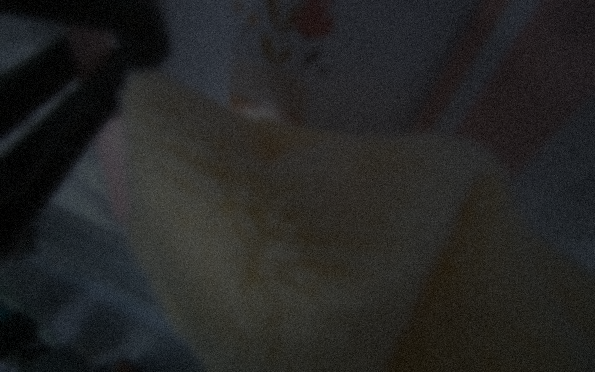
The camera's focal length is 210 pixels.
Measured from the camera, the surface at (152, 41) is 3.5 inches away.
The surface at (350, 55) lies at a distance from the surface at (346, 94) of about 0.5 inches.
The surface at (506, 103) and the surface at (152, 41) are 5.2 inches apart.
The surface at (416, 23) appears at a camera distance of 2.6 inches.
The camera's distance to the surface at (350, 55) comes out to 3.0 inches.
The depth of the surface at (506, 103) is 2.6 inches.
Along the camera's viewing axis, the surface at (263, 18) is 3.1 inches out.
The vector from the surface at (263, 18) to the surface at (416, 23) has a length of 2.1 inches.
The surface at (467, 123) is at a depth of 2.8 inches.
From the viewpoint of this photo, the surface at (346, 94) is 3.2 inches away.
